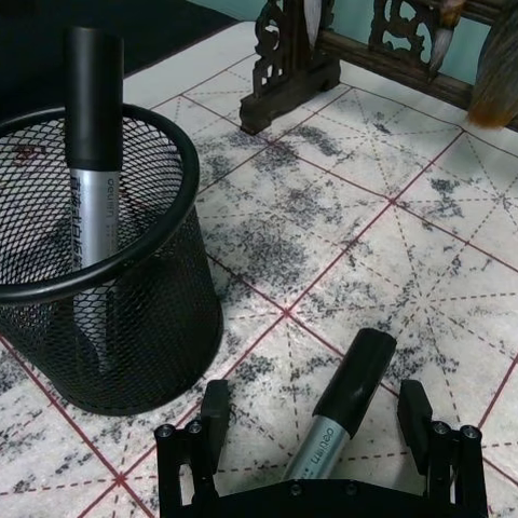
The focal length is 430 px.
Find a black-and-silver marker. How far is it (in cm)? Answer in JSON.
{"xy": [341, 409], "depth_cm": 16.7}
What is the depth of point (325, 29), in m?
0.27
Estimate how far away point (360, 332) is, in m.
0.19
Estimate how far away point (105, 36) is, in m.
0.14
